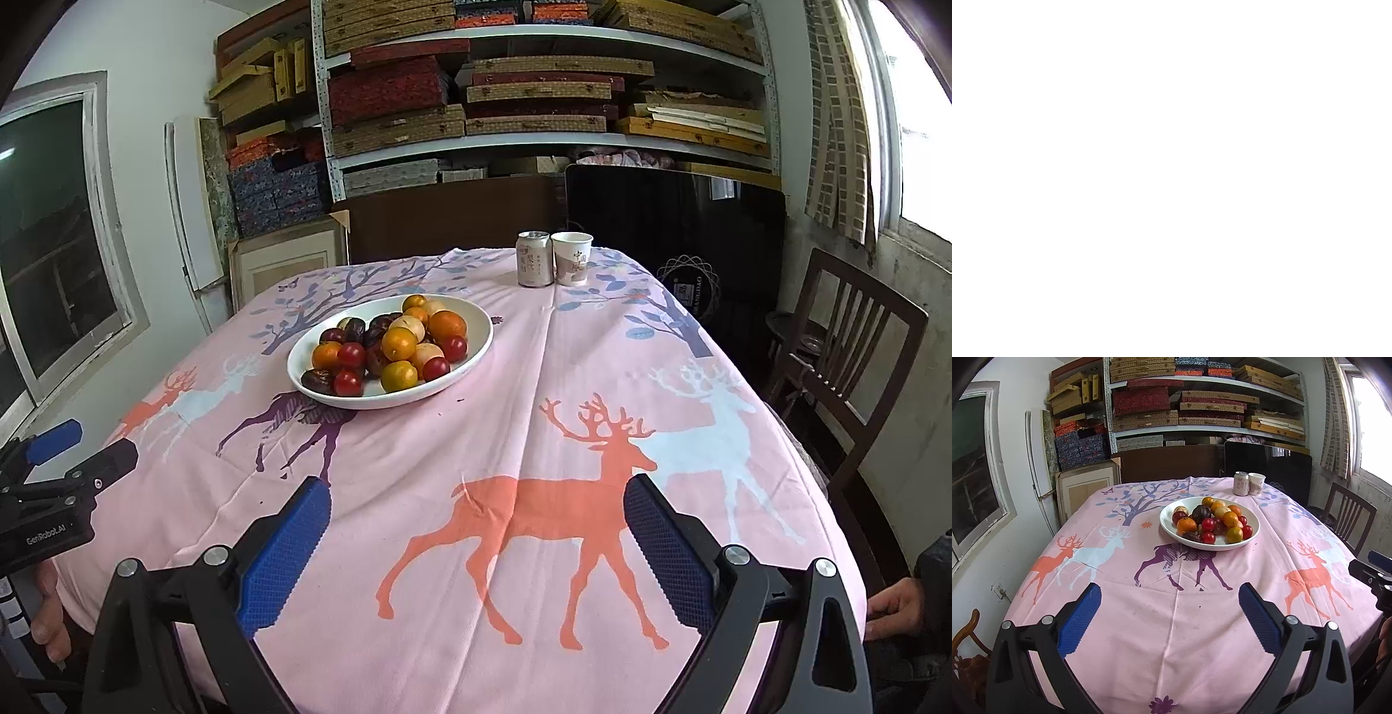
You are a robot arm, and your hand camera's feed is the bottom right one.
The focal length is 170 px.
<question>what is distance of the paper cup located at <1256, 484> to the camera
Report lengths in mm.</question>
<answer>586 mm or so.</answer>
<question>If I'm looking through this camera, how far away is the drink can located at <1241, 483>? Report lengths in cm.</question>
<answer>Depth: 59.8 cm.</answer>
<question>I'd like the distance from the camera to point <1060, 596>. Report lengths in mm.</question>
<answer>Estimated at 254 mm.</answer>
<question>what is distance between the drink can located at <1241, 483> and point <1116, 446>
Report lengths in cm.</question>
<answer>It's about 113.7 cm.</answer>
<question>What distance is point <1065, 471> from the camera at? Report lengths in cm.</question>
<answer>Point <1065, 471> sits about 127.2 cm away.</answer>
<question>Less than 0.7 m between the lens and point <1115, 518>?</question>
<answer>yes</answer>
